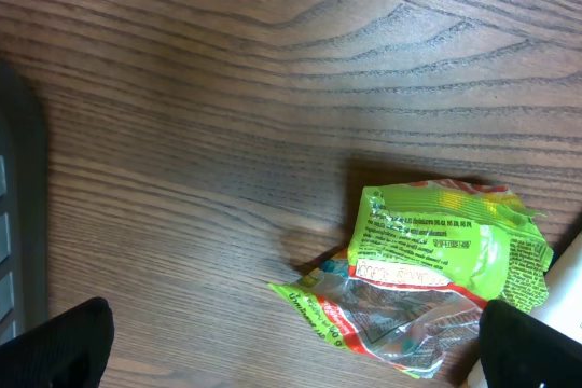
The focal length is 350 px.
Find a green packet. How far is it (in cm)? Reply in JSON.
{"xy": [446, 237], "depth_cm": 15.8}
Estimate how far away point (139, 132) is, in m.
0.203
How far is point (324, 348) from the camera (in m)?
0.261
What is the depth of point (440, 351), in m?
0.214
